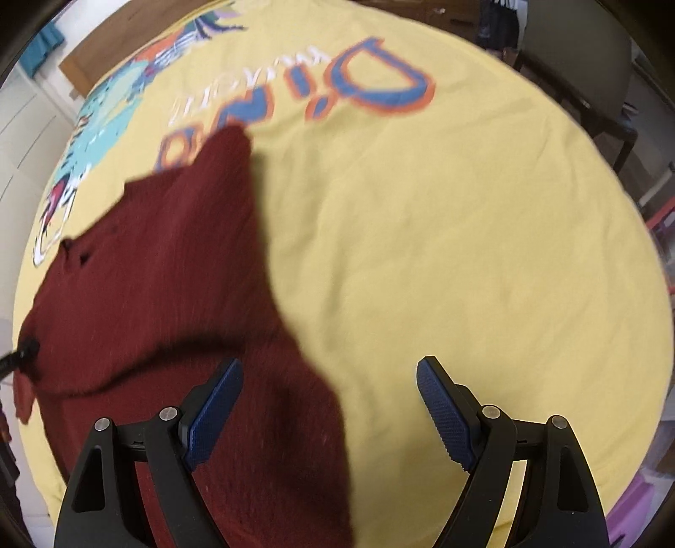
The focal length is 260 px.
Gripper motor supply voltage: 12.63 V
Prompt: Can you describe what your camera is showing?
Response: My gripper is open above a surface covered in a printed yellow cloth, with a dark red knit garment lying on the left and a dark chair in the background at the upper right.

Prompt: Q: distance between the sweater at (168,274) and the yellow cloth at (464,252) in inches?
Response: 9

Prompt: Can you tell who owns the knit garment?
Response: No, I can't tell who owns it from the image.

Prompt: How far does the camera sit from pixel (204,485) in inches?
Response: 5

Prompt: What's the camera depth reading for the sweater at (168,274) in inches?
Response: 7

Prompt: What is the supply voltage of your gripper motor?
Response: My gripper motor supply voltage is 12.63 V.

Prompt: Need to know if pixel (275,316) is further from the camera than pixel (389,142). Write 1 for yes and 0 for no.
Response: 0

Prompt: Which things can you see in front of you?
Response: I can see a dark red knit garment, a yellow cloth with colourful printed designs, a dark chair, and my two gripper fingers with blue pads.

